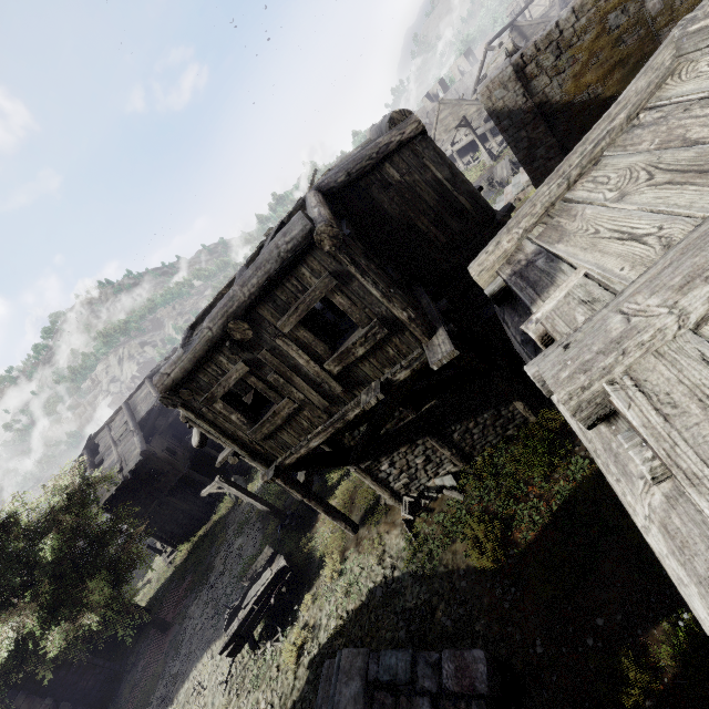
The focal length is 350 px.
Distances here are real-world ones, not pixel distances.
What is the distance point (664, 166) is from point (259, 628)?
1638 cm

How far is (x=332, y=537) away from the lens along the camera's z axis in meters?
13.1

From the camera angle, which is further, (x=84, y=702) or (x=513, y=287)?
(x=84, y=702)

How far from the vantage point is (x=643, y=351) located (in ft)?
5.36

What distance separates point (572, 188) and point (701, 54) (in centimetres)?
108

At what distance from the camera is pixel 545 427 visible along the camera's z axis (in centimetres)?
941

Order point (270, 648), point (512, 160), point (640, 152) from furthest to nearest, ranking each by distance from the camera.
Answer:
point (512, 160) → point (270, 648) → point (640, 152)

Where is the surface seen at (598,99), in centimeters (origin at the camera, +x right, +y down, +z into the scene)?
(838, -876, 1216)

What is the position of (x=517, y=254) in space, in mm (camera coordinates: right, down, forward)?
(1584, -972, 3438)

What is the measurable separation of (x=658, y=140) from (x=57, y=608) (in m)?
22.6

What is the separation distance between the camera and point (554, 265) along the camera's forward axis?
279 cm

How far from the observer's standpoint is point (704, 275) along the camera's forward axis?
1.51 metres

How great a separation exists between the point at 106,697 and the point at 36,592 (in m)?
11.2

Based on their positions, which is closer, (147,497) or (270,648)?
(270,648)

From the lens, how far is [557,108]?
41.5 feet

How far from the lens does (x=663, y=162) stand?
2271mm

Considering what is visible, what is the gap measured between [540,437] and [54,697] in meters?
27.5

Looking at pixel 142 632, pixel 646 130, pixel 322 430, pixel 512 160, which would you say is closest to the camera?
pixel 646 130

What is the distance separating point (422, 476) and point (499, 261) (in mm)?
8745

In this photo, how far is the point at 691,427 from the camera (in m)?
1.33

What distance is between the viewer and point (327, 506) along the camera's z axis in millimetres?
11953

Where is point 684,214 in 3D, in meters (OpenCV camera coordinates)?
(1.74, -0.74, 1.87)

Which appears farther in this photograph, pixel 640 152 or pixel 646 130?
pixel 646 130
